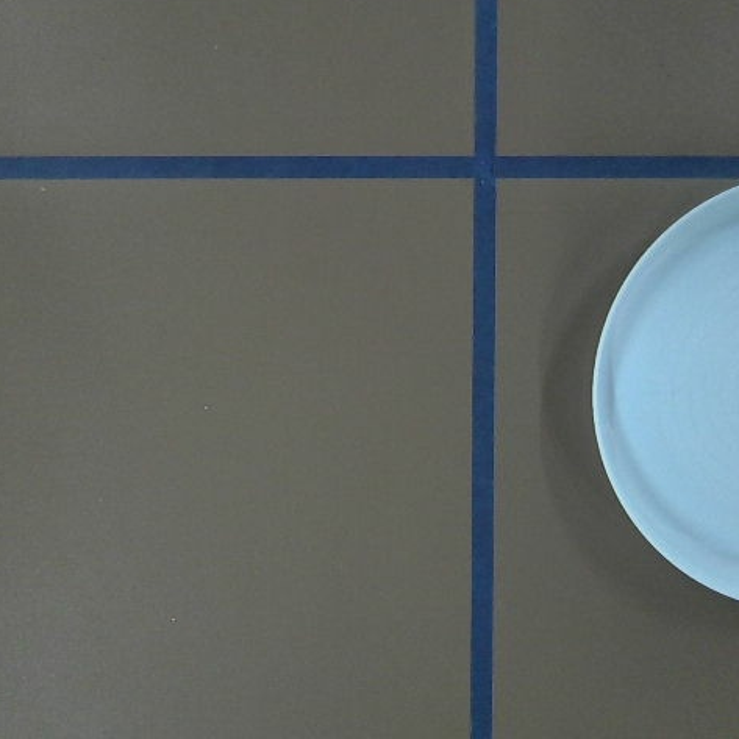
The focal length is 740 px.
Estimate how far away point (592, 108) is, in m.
0.32
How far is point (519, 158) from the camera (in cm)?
32.8
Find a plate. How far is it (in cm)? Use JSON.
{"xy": [719, 375], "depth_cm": 33.0}
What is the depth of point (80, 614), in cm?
34.3
